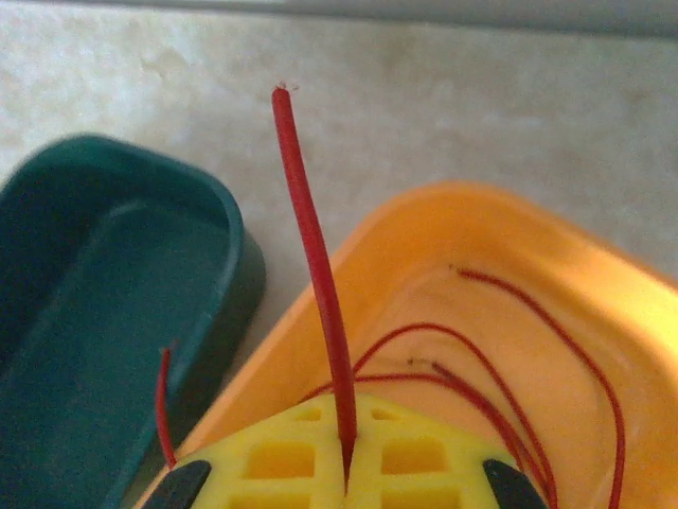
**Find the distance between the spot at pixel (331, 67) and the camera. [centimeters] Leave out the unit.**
30.1

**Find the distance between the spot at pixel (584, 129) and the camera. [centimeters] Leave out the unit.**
24.4

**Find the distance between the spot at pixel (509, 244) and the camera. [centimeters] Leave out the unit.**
19.8

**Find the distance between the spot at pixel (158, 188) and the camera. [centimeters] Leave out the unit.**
26.5

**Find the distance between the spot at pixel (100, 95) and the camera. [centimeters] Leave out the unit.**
34.4

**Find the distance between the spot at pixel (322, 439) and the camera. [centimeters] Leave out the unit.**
7.0

